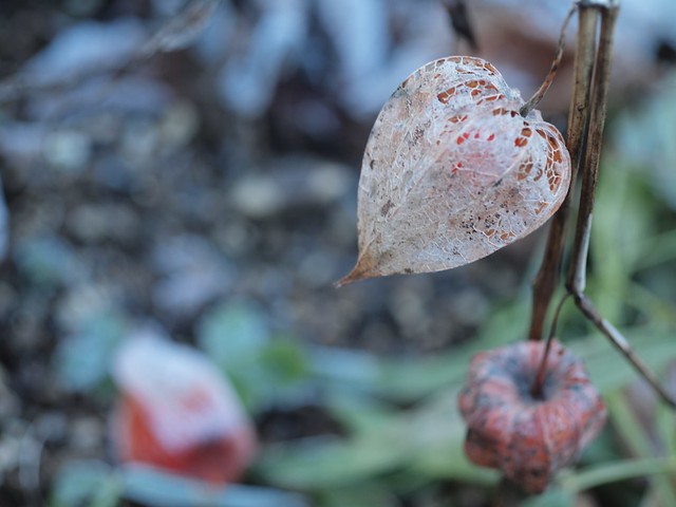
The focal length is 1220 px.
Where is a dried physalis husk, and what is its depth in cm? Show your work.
Position in the image: (453, 171)
Opposite edges: (343, 283), (521, 99)
Size in the image = sqrt((521 - 343)**2 + (283 - 99)**2) = 256 px
Real size ~ 4.8 cm
Depth = focal length * real size / size in the image = 1220 * 4.8 / 256 = 22.9 cm
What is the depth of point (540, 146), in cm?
22.3
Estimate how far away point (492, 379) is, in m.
0.270
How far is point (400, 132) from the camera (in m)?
0.234
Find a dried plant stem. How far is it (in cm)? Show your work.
Position in the image: (551, 71)
Opposite edges: (525, 116), (576, 4)
Size in the image = sqrt((576 - 525)**2 + (116 - 4)**2) = 123 px
Real size ~ 2.3 cm
Depth = focal length * real size / size in the image = 1220 * 2.3 / 123 = 22.8 cm
